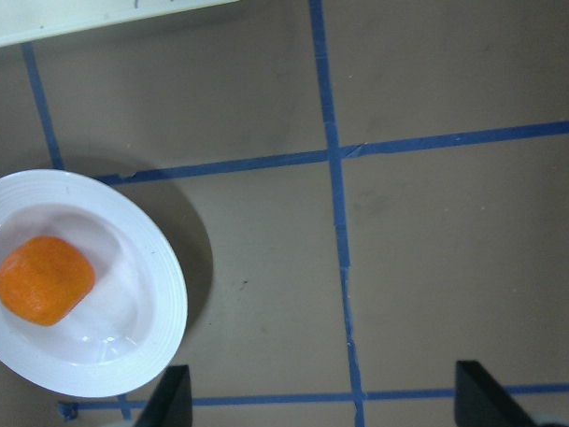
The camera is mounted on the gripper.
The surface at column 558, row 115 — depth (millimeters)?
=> 335 mm
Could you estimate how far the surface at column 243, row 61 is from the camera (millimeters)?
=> 349 mm
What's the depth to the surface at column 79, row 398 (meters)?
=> 0.465 m
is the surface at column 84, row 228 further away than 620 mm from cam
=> No
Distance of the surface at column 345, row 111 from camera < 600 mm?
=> Yes
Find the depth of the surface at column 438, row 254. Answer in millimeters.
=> 377 mm
